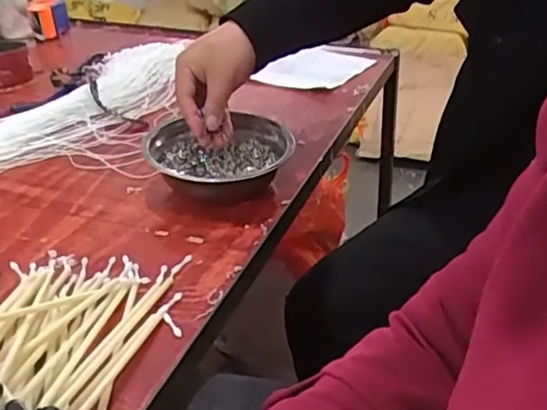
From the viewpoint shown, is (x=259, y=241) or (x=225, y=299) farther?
(x=259, y=241)

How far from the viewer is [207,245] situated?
588 millimetres

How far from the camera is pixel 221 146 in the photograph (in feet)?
2.331

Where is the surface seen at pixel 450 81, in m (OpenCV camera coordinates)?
(0.740, -0.519, 2.537)

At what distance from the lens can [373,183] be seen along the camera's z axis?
2132 millimetres

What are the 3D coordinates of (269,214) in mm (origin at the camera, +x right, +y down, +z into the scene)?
(-4, 10, 635)

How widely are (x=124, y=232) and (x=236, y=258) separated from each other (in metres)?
0.123

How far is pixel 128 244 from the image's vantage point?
0.593 metres

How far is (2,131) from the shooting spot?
2.595 feet

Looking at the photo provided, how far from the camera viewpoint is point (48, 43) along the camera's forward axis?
3.790 feet

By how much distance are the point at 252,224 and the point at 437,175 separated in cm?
26.5

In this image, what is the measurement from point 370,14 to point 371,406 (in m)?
0.545

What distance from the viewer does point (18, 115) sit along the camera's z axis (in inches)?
32.47

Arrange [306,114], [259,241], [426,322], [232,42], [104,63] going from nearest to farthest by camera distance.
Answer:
[426,322] < [259,241] < [232,42] < [306,114] < [104,63]

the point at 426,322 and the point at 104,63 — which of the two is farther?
the point at 104,63

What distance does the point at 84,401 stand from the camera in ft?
1.335

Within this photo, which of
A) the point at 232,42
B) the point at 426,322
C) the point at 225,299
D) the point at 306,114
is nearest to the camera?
the point at 426,322

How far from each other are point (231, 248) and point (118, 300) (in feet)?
0.395

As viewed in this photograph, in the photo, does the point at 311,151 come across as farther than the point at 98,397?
Yes

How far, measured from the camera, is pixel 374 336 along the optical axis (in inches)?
16.40

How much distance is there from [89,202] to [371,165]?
1536 millimetres

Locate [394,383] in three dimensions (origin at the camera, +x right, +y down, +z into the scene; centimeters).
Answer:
(7.4, 11.0, 37.2)

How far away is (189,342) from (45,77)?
2.231ft
